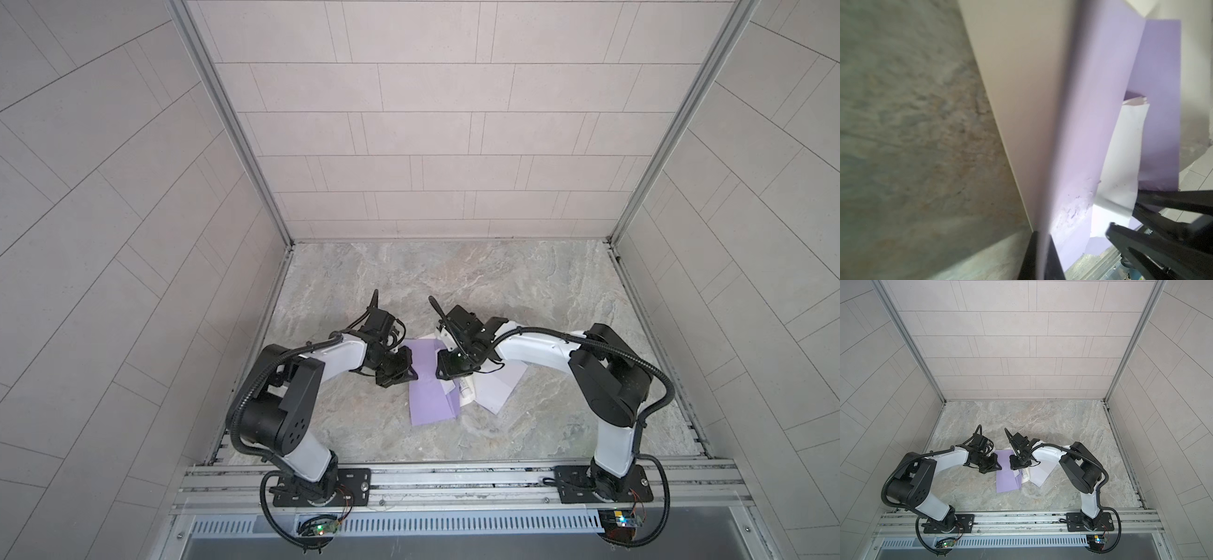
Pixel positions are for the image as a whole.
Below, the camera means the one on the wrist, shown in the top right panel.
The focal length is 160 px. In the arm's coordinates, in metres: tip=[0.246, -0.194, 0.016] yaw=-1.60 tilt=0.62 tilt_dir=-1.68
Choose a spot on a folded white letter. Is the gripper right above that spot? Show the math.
Folded white letter: pixel (1121, 157)
Where the gripper would land: (1026, 226)
Error right in the image ≈ 0.066 m
Error up in the image ≈ 0.034 m
Image right, in the arm's axes = (cos(yaw), sin(yaw)) = (cos(-1.60), sin(-1.60)) = (-0.029, -1.000)
Image up, in the arm's axes = (-sin(yaw), cos(yaw)) = (1.000, -0.029)
Move = error right × image right + error up × image up = 0.066 × (-0.029, -1.000) + 0.034 × (1.000, -0.029) = (0.032, -0.067) m
Target = tip + move = (0.246, -0.194) + (0.032, -0.067) = (0.278, -0.261) m
Distance to move = √(0.032² + (-0.067)²) = 0.074 m
Lined up (within 0.02 m)? 0.074 ≥ 0.02, so no
